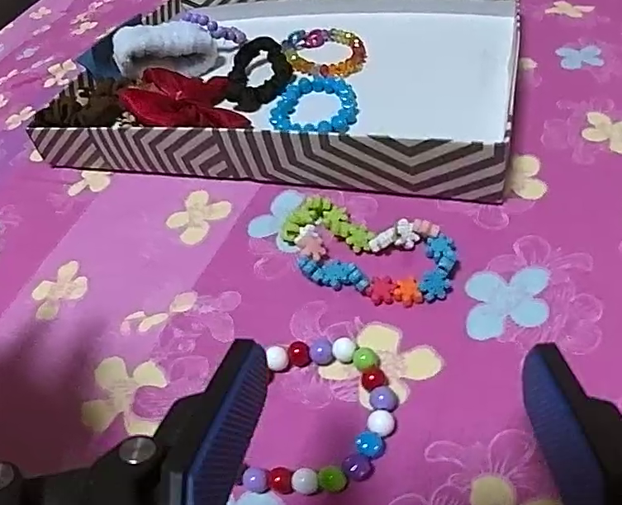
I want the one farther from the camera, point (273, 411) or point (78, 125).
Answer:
Point (78, 125)
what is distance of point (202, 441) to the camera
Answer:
8.6 centimeters
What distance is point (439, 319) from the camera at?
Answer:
19.9 centimeters
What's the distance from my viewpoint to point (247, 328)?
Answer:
21.8 centimeters
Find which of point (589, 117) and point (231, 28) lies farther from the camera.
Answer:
Point (231, 28)
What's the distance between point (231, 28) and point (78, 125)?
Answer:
16.1 centimeters
